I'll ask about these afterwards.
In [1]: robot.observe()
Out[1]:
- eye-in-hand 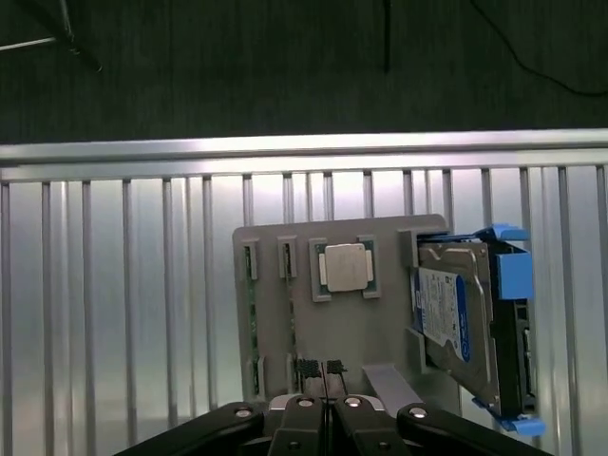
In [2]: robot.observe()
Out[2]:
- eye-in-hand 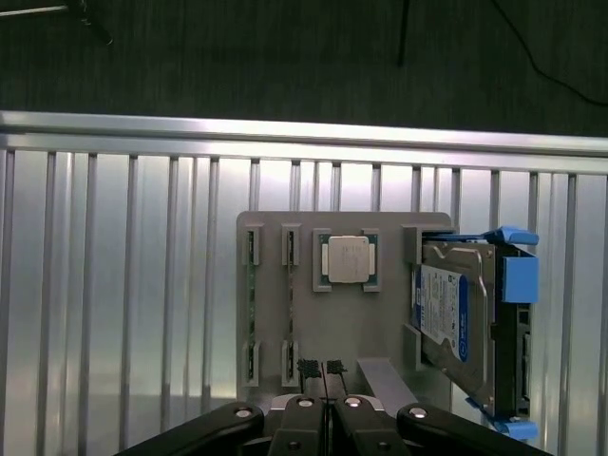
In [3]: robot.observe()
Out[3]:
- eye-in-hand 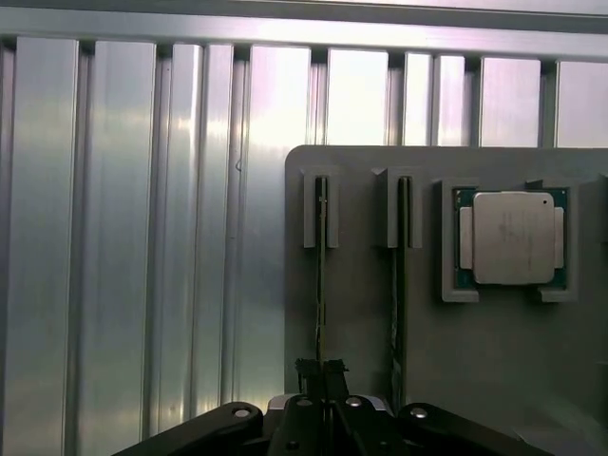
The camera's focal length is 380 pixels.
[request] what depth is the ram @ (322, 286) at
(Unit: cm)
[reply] 16.4 cm.
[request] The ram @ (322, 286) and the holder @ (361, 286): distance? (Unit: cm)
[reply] 2.7 cm.
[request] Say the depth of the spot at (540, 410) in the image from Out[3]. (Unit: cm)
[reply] 18.5 cm.
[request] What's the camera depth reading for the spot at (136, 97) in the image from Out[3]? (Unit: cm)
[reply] 19.1 cm.
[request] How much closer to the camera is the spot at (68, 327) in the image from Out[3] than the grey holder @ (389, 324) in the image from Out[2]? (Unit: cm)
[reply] 17.2 cm.
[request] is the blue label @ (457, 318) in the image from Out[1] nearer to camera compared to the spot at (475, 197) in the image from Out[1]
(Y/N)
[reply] Y.
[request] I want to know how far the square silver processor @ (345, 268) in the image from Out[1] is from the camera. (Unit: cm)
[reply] 34.8 cm.
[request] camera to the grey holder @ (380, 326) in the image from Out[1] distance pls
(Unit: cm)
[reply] 36.0 cm.
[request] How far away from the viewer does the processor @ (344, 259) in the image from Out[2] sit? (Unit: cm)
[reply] 34.7 cm.
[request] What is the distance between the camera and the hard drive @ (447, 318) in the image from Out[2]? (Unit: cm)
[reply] 27.5 cm.
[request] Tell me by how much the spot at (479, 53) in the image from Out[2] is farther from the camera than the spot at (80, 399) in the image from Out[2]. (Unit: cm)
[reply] 90.5 cm.
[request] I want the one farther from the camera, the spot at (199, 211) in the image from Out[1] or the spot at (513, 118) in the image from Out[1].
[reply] The spot at (513, 118) in the image from Out[1].
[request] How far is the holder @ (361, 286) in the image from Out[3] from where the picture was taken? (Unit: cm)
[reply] 18.2 cm.
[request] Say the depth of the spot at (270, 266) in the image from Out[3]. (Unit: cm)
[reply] 18.8 cm.
